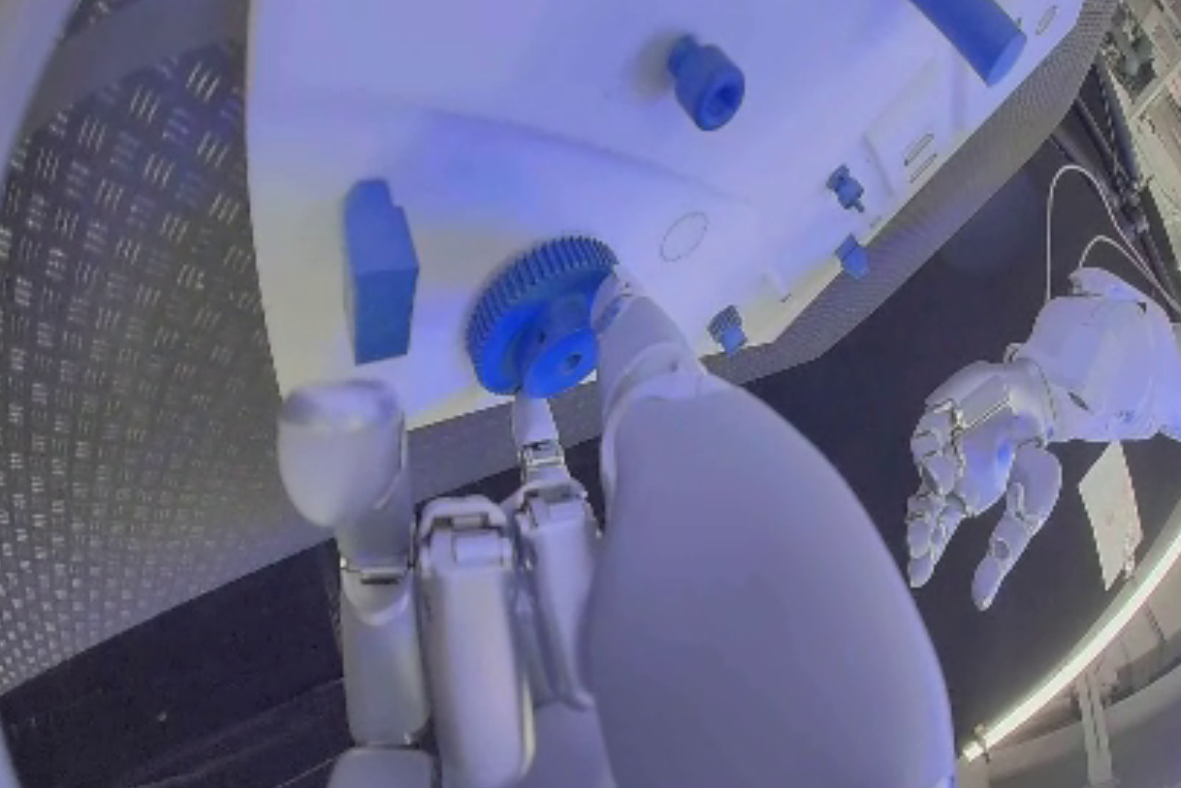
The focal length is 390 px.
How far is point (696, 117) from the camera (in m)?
0.068
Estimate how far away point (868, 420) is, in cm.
95.4
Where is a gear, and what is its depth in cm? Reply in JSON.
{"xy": [539, 315], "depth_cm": 11.9}
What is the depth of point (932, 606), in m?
0.876
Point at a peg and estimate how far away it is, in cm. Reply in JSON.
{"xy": [708, 82], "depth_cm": 6.3}
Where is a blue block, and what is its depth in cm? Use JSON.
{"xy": [382, 268], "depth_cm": 5.9}
